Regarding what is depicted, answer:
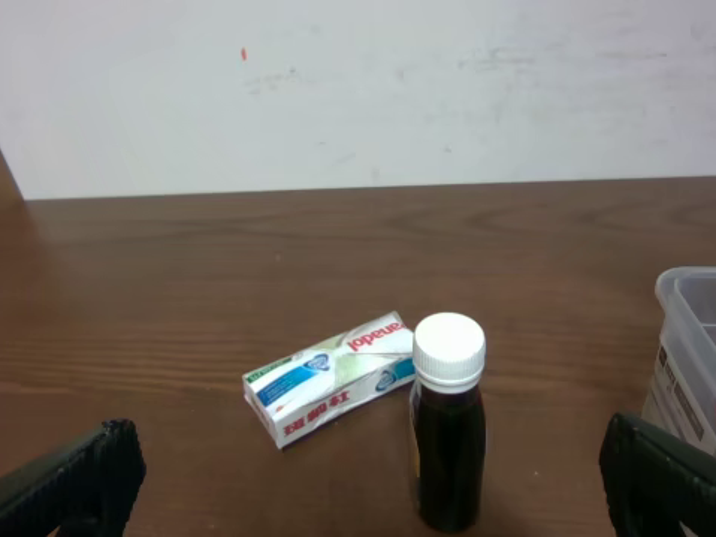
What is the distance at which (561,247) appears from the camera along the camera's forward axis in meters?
0.464

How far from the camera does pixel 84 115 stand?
24.28 inches

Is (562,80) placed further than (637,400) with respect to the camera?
Yes

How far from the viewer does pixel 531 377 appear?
0.325 m

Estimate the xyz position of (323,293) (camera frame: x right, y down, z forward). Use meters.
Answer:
(-0.030, 0.022, 0.430)

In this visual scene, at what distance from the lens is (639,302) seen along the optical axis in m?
0.383

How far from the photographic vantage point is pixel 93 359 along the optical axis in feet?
1.241

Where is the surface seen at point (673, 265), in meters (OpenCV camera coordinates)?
(0.277, -0.003, 0.422)

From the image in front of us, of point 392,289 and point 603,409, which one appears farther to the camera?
point 392,289

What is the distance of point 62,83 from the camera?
59.6 centimetres

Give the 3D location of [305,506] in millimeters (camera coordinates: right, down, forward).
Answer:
(-28, 127, 259)

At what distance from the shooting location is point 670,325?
0.226 metres

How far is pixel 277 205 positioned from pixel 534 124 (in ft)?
1.050

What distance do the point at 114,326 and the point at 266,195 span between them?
0.279 metres

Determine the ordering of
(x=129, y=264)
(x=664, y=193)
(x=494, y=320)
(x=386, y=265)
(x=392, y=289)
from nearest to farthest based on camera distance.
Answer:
(x=494, y=320)
(x=392, y=289)
(x=386, y=265)
(x=129, y=264)
(x=664, y=193)

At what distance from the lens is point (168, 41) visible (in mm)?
557

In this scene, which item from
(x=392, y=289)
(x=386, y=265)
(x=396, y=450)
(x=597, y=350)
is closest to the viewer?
(x=396, y=450)

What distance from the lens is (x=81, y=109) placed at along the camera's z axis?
2.008ft

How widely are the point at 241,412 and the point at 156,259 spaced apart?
0.840 feet

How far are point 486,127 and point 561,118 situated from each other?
84 millimetres

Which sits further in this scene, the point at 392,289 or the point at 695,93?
the point at 695,93

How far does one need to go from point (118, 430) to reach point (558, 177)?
23.55 inches

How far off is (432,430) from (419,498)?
0.059 m
